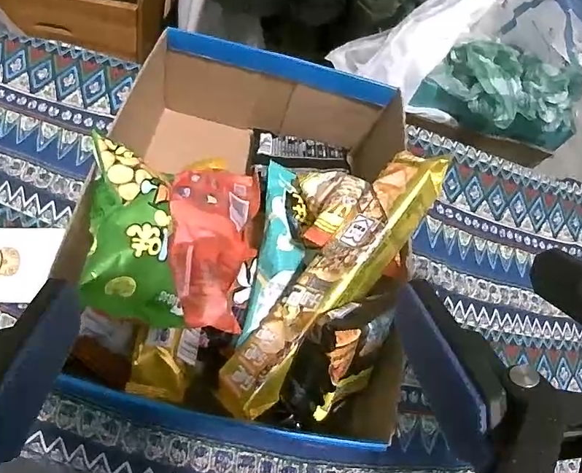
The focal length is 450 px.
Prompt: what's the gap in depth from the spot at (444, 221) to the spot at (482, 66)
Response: ~3.6 inches.

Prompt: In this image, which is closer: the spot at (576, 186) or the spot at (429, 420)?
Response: The spot at (429, 420).

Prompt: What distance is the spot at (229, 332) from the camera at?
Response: ~12.2 inches.

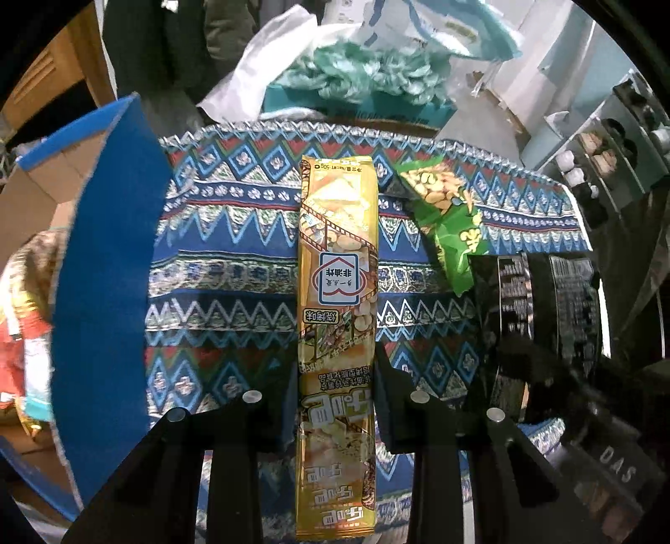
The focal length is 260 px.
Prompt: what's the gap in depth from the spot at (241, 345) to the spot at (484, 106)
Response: ~35.7 inches.

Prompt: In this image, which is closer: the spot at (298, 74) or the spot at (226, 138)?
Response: The spot at (226, 138).

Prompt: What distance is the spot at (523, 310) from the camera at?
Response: ~4.3 inches.

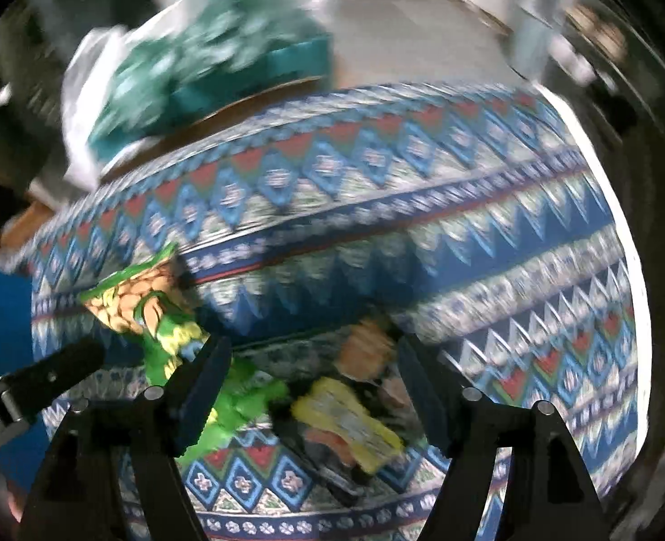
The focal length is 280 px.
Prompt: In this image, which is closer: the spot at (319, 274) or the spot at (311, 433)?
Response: The spot at (311, 433).

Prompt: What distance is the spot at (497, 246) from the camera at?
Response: ~6.9 inches.

